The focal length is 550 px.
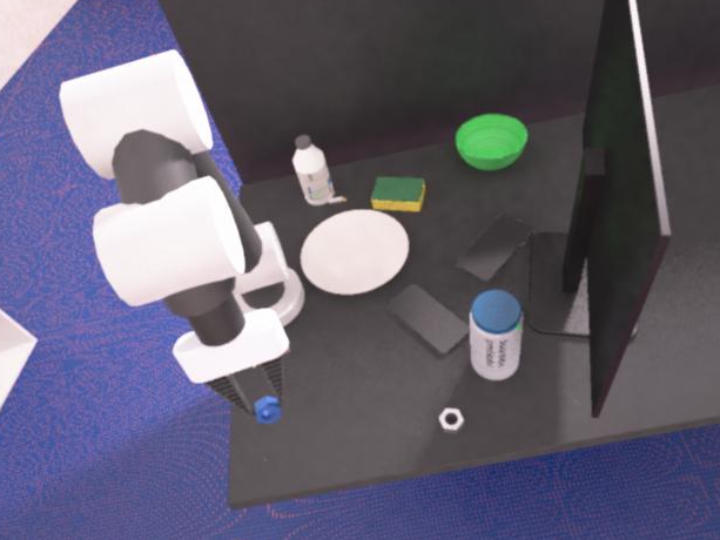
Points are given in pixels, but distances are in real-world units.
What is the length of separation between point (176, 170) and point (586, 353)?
0.674m

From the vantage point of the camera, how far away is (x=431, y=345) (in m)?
0.923

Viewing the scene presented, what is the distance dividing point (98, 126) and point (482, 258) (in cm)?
68.9

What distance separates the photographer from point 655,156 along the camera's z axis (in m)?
0.487

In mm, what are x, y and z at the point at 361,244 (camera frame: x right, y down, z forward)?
(2, -50, 1095)

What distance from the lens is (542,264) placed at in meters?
0.982

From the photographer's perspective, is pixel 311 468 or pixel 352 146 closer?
pixel 311 468

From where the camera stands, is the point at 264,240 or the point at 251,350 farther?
the point at 264,240

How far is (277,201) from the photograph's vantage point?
1.223m

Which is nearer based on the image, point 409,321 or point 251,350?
point 251,350

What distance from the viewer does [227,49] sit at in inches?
43.03

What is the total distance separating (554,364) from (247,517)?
110.6cm

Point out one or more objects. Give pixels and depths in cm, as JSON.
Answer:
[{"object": "nut", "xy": [449, 414], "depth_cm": 84.2}, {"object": "bowl", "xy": [491, 141], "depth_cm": 120.6}, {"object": "bottle", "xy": [313, 171], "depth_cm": 112.1}, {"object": "sponge", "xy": [398, 194], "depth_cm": 112.3}]

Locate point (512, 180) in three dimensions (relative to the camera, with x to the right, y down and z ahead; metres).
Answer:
(0.317, -0.186, 1.137)

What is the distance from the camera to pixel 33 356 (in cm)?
209.3

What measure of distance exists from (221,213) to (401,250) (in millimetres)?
533

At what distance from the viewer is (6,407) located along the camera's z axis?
6.454 ft

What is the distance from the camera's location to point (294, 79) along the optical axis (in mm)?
1158
